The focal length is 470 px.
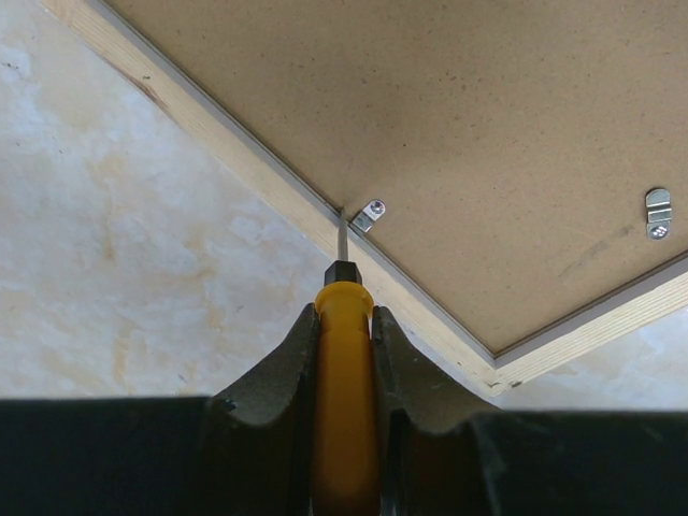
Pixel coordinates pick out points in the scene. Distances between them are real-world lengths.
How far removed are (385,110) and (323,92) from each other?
0.087 ft

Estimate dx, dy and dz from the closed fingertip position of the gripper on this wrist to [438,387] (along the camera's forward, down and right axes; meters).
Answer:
(-0.063, 0.005, 0.015)

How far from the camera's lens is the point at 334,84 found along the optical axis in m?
0.18

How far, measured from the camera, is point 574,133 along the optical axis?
173 mm

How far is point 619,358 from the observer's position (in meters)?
0.23

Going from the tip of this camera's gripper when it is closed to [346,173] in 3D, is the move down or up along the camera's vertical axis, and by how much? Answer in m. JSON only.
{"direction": "up", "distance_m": 0.057}

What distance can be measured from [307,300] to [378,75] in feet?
0.41

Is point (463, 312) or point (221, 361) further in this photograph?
point (221, 361)

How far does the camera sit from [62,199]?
0.843 feet

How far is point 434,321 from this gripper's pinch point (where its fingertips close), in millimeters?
90

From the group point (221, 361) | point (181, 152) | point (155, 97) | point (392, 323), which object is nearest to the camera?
point (392, 323)

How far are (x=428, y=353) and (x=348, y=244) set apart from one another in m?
0.08

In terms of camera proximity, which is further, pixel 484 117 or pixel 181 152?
pixel 181 152

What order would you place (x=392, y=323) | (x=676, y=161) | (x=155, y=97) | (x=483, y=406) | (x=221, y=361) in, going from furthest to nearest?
(x=221, y=361) → (x=155, y=97) → (x=676, y=161) → (x=392, y=323) → (x=483, y=406)

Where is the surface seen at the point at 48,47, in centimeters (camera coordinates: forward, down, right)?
(20.9, -9.5, -13.3)

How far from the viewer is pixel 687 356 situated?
216mm

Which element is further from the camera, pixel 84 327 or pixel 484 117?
pixel 84 327

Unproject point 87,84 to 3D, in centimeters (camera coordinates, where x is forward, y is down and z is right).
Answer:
(21.5, -8.0, -11.9)

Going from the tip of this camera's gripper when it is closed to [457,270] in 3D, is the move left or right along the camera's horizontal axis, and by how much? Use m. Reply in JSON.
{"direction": "right", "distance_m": 0.052}

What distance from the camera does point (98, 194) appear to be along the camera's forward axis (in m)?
0.25

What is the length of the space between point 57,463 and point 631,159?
0.646 feet

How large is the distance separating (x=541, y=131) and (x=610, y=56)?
0.03 m

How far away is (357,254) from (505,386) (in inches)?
4.08

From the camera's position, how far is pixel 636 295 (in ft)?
0.63

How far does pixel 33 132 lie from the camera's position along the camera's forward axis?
237 millimetres

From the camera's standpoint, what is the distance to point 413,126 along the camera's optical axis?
187 millimetres

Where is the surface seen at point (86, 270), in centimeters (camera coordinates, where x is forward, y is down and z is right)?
(28.4, 0.8, -15.7)
